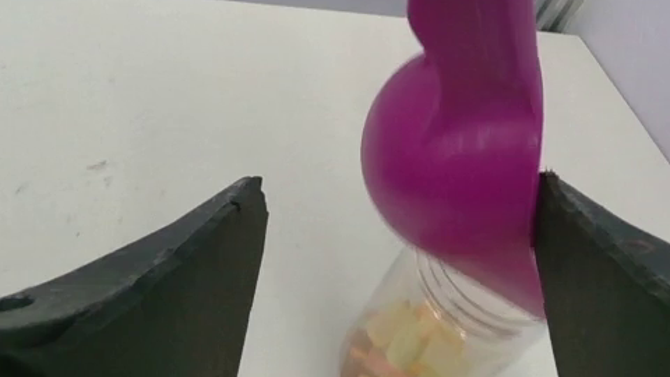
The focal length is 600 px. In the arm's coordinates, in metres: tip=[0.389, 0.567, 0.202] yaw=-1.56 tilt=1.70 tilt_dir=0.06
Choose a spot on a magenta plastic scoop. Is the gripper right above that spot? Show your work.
Magenta plastic scoop: pixel (452, 123)
Where the gripper would land: (397, 190)
Gap right in the image ≈ 0.001 m
Gap up in the image ≈ -0.007 m (measured parallel to the ground, though from here the point appears above the landing spot)
Image right, in the arm's axes = (cos(yaw), sin(yaw)) = (cos(-1.56), sin(-1.56)) = (0.011, -1.000)
Image up, in the arm's axes = (-sin(yaw), cos(yaw)) = (1.000, 0.011)
Move = gap right · image right + gap up · image up = 0.001 · (0.011, -1.000) + (-0.007) · (1.000, 0.011) = (-0.007, -0.001) m
Goal = tip + move = (0.389, 0.567) + (-0.007, -0.001) = (0.382, 0.566) m
Distance to move = √((-0.007)² + (-0.001)²) = 0.007 m
Lined up (within 0.02 m)? 0.007 < 0.02, so yes
